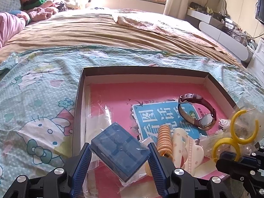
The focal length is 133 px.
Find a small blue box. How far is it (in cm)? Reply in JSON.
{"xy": [120, 150], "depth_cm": 9.8}
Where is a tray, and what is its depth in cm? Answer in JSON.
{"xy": [144, 70], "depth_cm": 24.8}
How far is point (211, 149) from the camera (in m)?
0.155
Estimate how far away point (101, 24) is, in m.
0.594
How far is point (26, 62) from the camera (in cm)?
31.0
